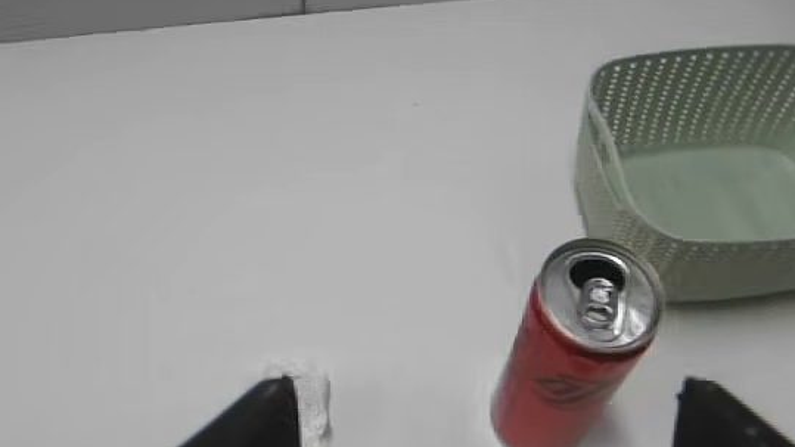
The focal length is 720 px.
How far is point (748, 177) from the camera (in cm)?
53.0
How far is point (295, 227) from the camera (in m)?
0.47
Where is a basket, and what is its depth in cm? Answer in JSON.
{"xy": [751, 167], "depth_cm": 53.6}
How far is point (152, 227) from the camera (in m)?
0.46
